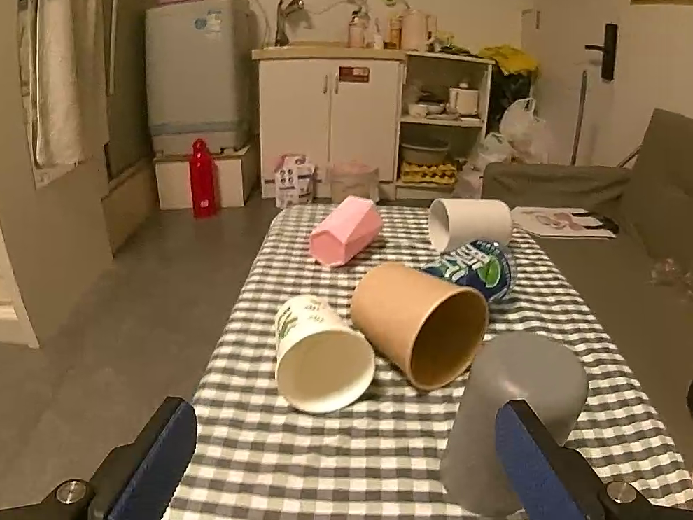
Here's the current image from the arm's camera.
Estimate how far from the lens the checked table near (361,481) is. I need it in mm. It's roughly 252mm from the lens.
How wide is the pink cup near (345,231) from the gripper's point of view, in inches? I'd say 2.3in.
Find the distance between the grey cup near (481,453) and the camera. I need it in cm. The grey cup near (481,453) sits about 21.1cm away.
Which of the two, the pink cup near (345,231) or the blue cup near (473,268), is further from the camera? I think the pink cup.
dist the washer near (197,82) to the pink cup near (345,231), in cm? Around 171.7cm.
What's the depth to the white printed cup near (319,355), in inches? I'd say 11.5in.
